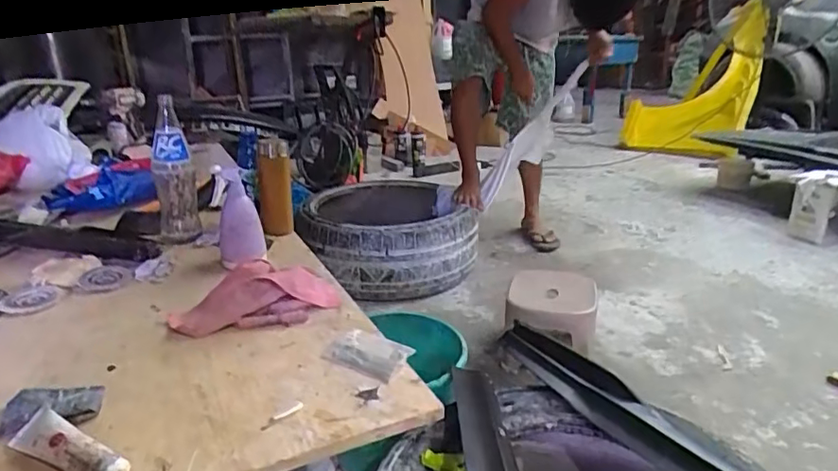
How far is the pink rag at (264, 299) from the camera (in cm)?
89.4
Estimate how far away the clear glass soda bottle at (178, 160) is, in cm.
116.0
